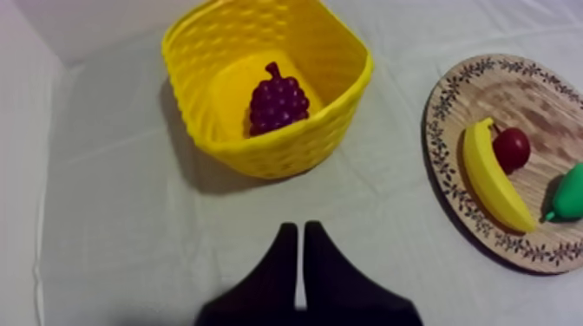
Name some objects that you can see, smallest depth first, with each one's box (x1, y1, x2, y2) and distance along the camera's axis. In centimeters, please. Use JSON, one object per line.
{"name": "green toy vegetable", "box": [545, 163, 583, 221], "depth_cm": 28.8}
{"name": "yellow toy banana", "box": [463, 118, 538, 232], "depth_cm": 31.5}
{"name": "red toy cherry", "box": [493, 127, 531, 174], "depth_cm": 32.4}
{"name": "purple toy grapes", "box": [250, 62, 310, 136], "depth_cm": 37.0}
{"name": "brown decorative plate", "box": [424, 55, 583, 274], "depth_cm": 39.9}
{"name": "yellow basket", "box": [162, 0, 373, 179], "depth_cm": 44.4}

